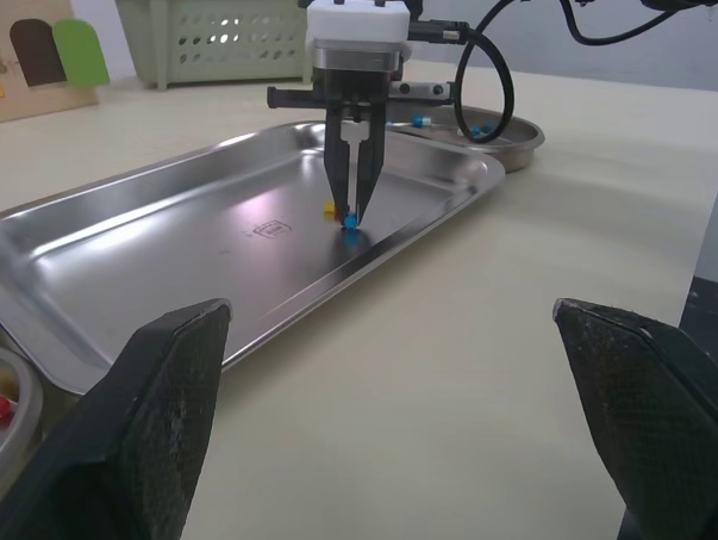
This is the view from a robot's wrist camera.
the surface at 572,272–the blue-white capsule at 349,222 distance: 13.1 centimetres.
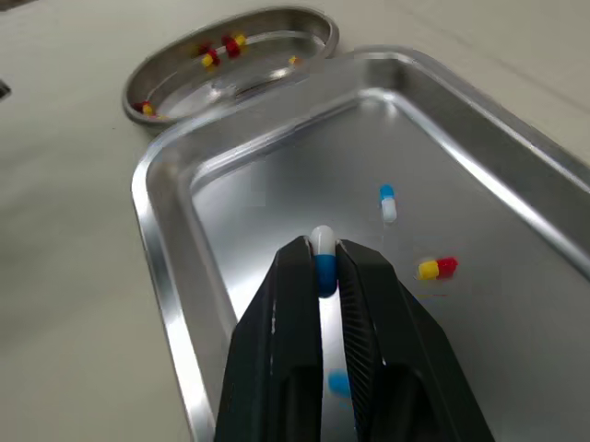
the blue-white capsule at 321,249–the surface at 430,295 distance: 10.4 centimetres.
